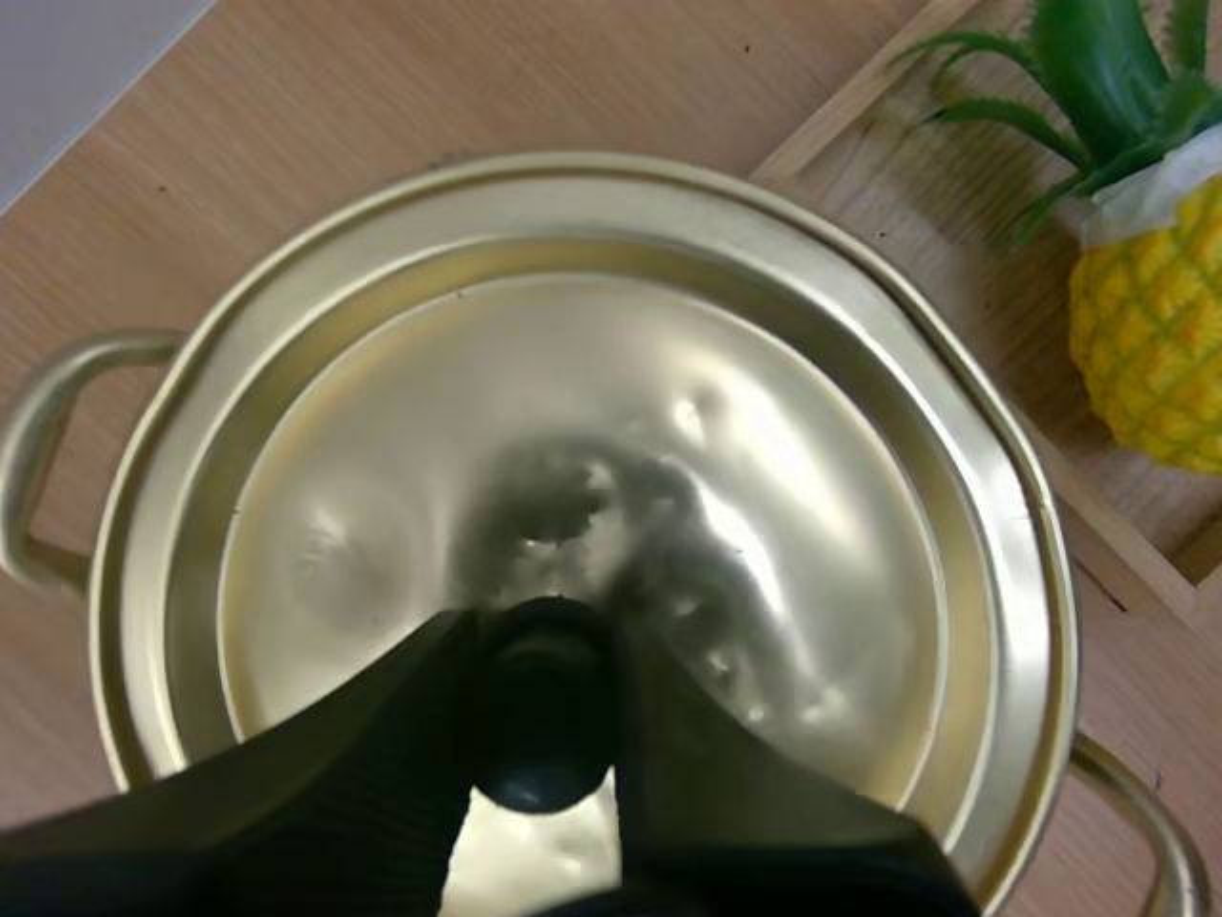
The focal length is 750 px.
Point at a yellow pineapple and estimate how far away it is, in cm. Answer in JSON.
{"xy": [1142, 144], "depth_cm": 15.5}
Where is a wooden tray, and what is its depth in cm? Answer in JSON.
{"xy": [936, 195], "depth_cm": 20.2}
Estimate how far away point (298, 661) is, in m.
0.14
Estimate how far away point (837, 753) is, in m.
0.13
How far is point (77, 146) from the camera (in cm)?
21.2
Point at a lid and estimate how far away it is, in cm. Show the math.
Position in the image: (600, 381)
Opposite edges: (136, 433), (1066, 568)
Span in pixels = sqrt((1066 - 136)^2 + (568 - 433)^2) = 940 px
Actual span ≈ 16.3 cm
Depth = focal length * actual span / span in pixels = 750 * 16.3 / 940 = 13.0 cm
